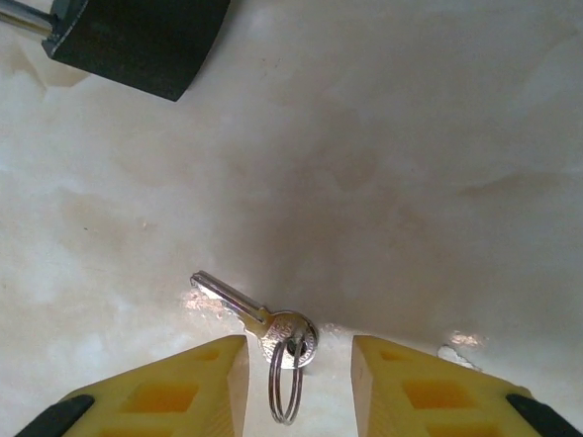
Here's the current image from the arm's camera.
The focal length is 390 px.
**Question:** In a depth map where nearer surfaces are rendered brighter, which of the small silver key at (x=241, y=307) or the black padlock at (x=140, y=26) would appear darker? Answer in JSON.
**Answer:** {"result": "the small silver key"}

**Question:** If you flipped this picture across its horizontal axis, on which side of the black padlock at (x=140, y=26) would the small silver key at (x=241, y=307) be: left or right? Answer in JSON.
**Answer:** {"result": "right"}

**Question:** Scanning the photo from top to bottom, which of the small silver key at (x=241, y=307) or the black padlock at (x=140, y=26) would you reach last? Answer in JSON.
**Answer:** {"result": "the small silver key"}

**Question:** Suppose the black padlock at (x=140, y=26) is to be moved into the small silver key at (x=241, y=307)'s column of the photo. Is the needed shift toward the right? Answer in JSON.
**Answer:** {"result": "yes"}

